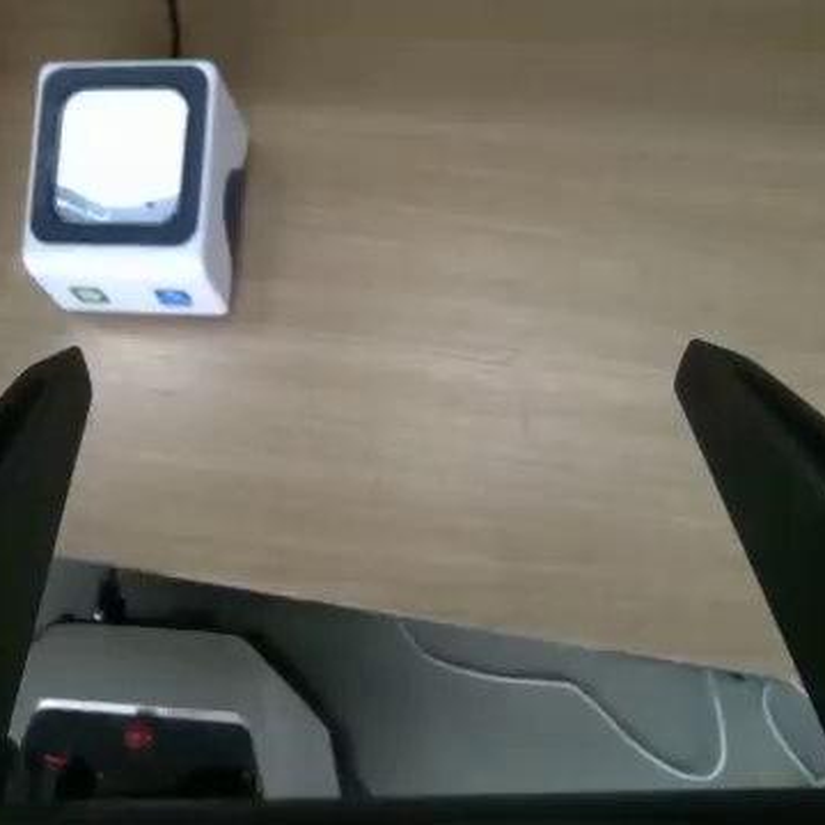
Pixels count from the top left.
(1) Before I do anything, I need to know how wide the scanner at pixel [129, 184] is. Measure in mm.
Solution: 108 millimeters
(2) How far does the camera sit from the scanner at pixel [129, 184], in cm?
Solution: 37.0 centimeters
